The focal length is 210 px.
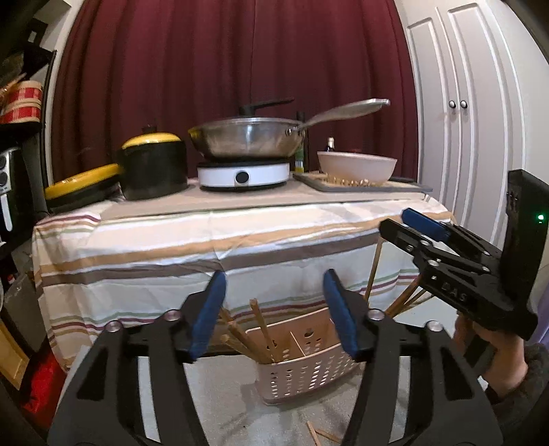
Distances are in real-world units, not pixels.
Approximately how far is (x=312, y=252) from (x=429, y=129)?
96.6 cm

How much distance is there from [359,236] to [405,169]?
2.135 ft

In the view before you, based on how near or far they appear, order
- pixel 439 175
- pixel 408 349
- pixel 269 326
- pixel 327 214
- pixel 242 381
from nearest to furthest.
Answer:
pixel 408 349
pixel 269 326
pixel 242 381
pixel 327 214
pixel 439 175

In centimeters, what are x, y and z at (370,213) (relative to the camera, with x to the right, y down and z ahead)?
(21.2, -1.8, 43.6)

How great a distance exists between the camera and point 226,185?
0.47 metres

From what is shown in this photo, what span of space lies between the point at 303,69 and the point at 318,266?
83.4cm

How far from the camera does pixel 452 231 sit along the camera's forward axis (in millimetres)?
154

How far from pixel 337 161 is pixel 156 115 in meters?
0.76

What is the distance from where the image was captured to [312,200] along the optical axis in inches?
18.31

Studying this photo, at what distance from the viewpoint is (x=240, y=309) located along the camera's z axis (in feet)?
1.37

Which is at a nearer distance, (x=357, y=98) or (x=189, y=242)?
(x=189, y=242)

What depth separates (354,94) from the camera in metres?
0.82

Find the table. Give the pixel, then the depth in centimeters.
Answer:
[213, 240], 37.4 centimeters

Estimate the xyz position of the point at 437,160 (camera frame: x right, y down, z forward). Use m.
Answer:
(0.802, -0.299, 0.779)

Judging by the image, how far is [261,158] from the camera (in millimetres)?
472

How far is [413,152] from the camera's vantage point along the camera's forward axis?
2.622ft

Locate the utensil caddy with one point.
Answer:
(302, 364)

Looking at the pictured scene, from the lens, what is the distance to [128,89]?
0.60 meters

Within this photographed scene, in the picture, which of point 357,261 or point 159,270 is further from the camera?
point 357,261
